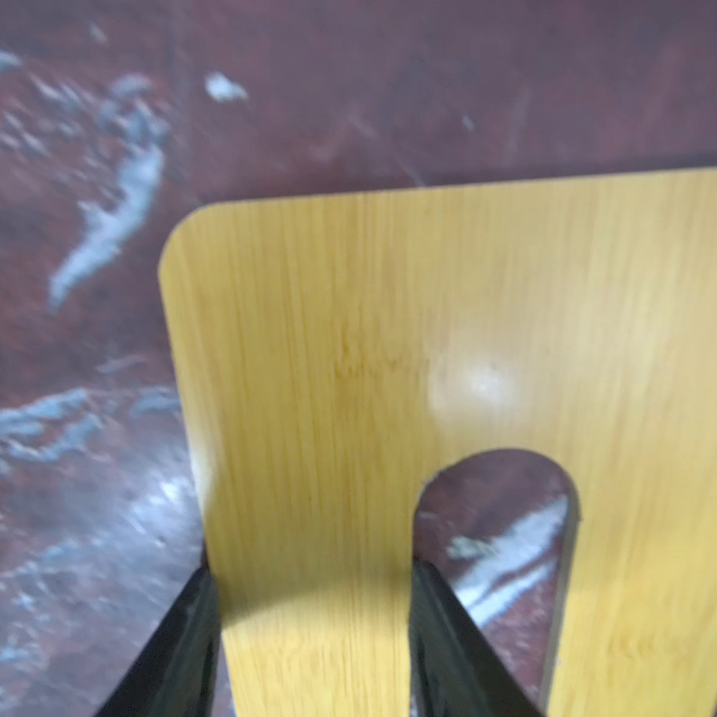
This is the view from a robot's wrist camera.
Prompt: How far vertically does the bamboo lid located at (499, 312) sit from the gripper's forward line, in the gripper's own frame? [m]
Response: 0.060m up

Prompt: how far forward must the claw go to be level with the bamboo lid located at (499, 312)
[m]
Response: 0.010m

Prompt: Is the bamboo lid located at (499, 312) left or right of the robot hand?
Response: right

